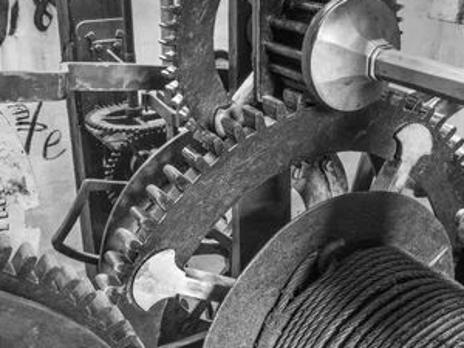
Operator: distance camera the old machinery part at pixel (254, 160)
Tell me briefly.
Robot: Around 122 centimeters.
